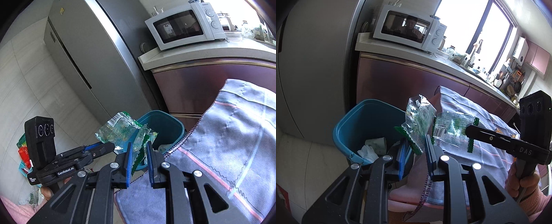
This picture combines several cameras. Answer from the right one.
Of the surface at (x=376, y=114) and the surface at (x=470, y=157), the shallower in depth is the surface at (x=470, y=157).
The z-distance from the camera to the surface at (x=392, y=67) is 48.5 centimeters.
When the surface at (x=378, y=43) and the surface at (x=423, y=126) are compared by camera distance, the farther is the surface at (x=378, y=43).
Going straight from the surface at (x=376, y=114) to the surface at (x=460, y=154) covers 27.7 centimeters.
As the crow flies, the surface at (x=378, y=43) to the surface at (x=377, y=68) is 13.5 centimeters.
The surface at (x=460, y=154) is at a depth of 19.9 centimeters.
